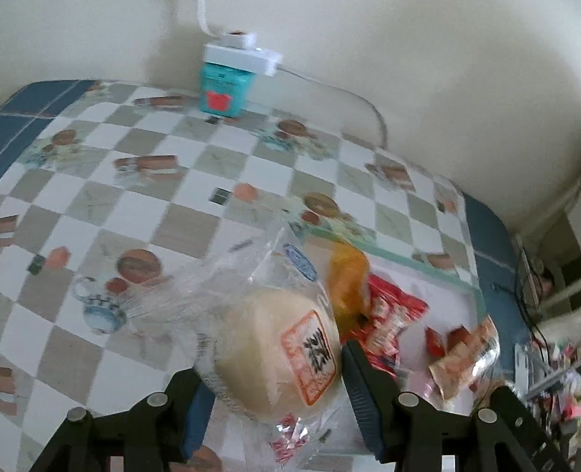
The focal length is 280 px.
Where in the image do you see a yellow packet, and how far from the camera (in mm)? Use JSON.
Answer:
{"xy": [347, 280], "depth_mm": 269}

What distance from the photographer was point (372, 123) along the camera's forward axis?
488mm

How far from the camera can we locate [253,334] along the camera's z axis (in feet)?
0.283

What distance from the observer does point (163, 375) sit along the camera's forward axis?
0.213 metres

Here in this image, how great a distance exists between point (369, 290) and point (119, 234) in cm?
27.2

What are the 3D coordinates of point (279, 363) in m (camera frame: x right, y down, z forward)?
(-0.004, 0.041, 0.085)

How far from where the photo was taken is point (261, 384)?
0.081 m

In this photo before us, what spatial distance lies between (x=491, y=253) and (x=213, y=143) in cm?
55.1

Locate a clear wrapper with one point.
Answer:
[272, 354]

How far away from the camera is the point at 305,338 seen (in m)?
0.093

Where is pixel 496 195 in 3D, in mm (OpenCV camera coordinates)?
(490, -114, 536)

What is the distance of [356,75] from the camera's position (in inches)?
16.43

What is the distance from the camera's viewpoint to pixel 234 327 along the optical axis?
8.7cm

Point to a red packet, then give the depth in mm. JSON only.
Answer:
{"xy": [391, 322], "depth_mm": 228}

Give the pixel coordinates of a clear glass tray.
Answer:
[475, 301]

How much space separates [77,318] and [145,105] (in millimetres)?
378

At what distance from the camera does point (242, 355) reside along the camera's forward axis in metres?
0.084

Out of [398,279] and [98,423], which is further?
[398,279]

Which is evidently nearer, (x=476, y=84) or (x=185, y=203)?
(x=185, y=203)

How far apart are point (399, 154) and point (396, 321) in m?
0.406

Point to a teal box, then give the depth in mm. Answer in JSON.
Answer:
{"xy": [221, 90], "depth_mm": 395}

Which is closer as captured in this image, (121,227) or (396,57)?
(121,227)
